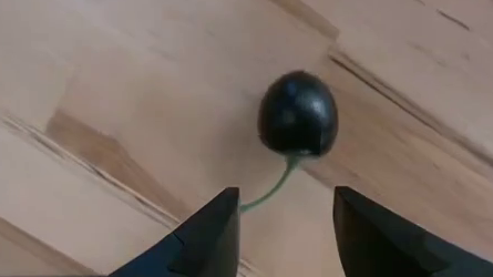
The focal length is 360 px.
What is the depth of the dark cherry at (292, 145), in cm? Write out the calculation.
True span ≈ 2.0 cm
Edges: (260, 139), (324, 152)
Span in the image = √((324 - 260)² + (152 - 139)²) = 65 px
Depth = focal length · true span / span in the image = 360 · 2.0 / 65 = 11.1 cm
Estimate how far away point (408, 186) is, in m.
0.13
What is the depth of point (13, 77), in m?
0.12
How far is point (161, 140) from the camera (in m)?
0.13
